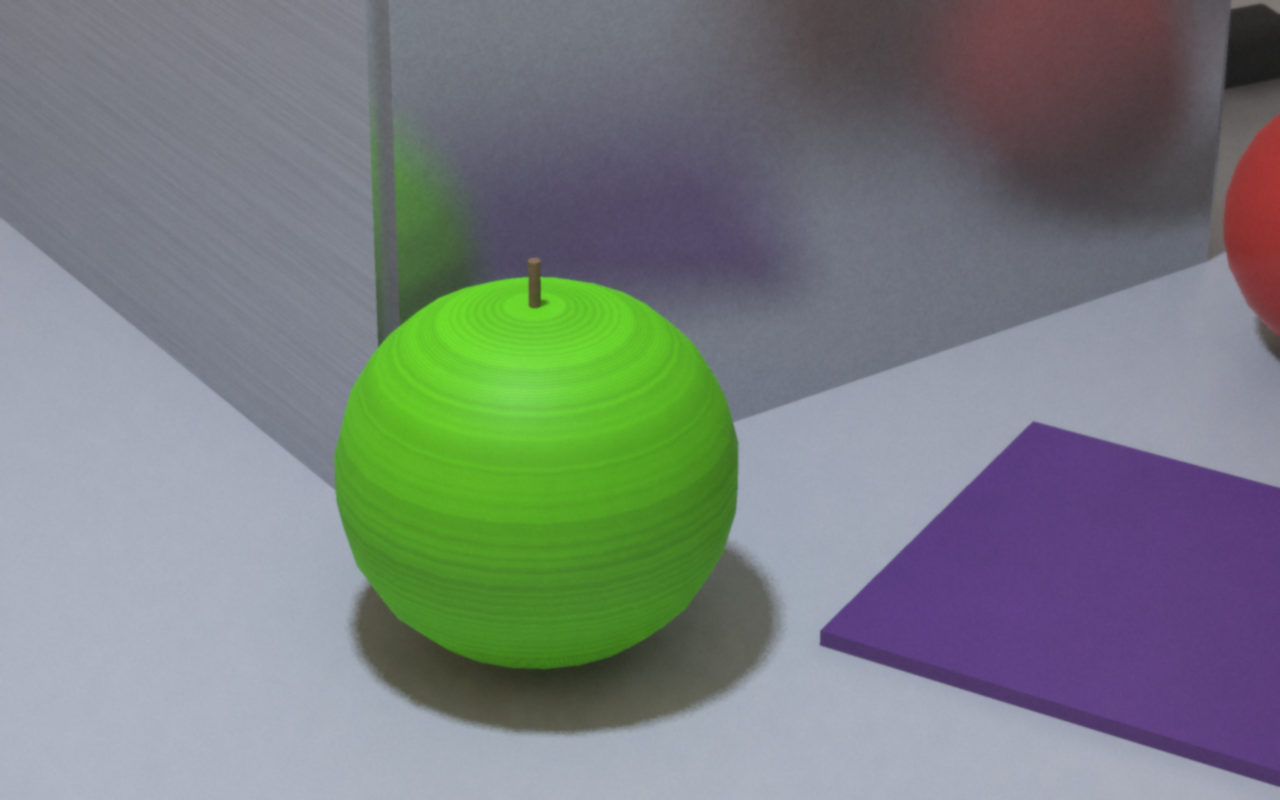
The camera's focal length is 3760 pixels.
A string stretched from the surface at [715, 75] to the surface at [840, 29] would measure 1.4 inches.
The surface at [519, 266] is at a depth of 32.2 inches.
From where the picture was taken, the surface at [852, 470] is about 33.7 inches away.
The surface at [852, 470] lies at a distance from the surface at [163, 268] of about 6.8 inches.
